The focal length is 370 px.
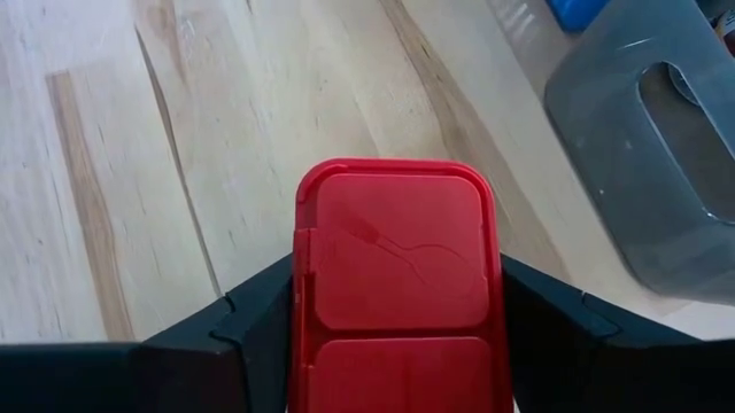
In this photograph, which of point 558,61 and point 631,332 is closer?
point 631,332

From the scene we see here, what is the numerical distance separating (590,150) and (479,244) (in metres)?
0.116

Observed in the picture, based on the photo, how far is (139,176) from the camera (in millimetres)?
163

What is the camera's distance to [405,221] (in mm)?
84

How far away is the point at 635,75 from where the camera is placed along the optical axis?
13.2 cm

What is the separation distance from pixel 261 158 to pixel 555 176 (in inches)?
5.46

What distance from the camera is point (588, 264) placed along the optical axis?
6.66 inches

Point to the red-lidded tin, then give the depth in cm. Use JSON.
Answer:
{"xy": [395, 270], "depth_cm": 8.1}

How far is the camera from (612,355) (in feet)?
0.184

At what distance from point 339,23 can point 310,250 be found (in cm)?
15.0

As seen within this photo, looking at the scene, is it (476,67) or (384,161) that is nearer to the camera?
(384,161)

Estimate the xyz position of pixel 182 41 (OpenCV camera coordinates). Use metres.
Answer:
(-0.089, -0.079, 0.181)

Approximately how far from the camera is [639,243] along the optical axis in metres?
0.157

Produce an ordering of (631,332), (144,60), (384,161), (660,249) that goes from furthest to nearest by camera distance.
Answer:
(144,60), (660,249), (384,161), (631,332)

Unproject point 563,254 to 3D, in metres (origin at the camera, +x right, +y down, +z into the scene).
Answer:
(0.090, 0.022, 0.170)

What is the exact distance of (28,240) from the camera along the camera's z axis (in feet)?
0.501

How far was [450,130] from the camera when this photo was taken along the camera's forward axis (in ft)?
0.592

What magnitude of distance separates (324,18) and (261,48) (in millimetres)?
36
